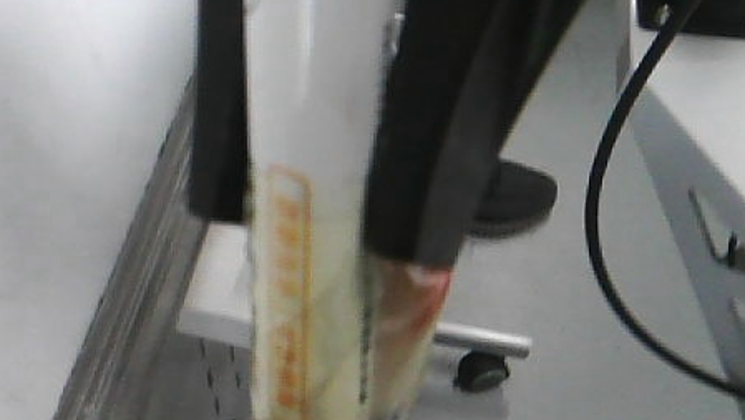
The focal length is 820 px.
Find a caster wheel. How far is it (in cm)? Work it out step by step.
Location: (482, 371)
Edge pixels: (457, 372), (508, 372)
Span in pixels = 508 - 457 = 51 px
Physical span ~ 7.2 cm
Distance from the camera = focal length * physical span / span in pixels = 820 * 7.2 / 51 = 115.8 cm
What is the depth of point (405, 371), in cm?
11.1
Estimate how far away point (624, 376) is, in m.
1.206
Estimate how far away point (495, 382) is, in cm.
117.9
